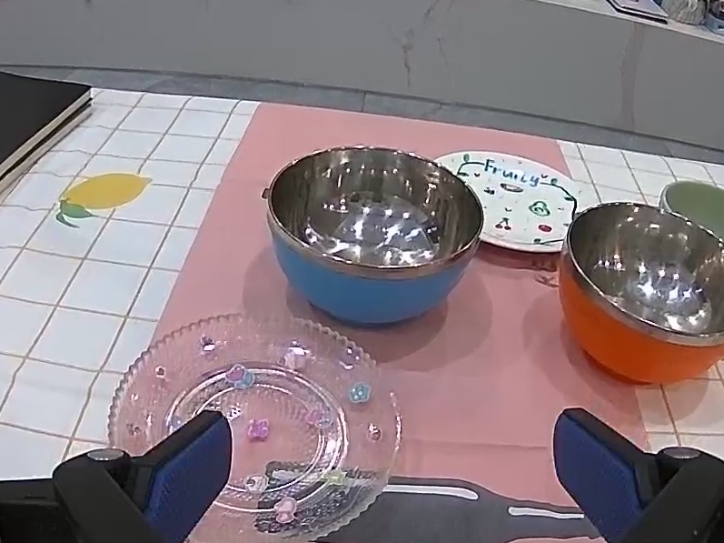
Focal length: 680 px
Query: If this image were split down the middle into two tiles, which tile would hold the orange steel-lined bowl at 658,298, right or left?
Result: right
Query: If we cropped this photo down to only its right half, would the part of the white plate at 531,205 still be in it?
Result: yes
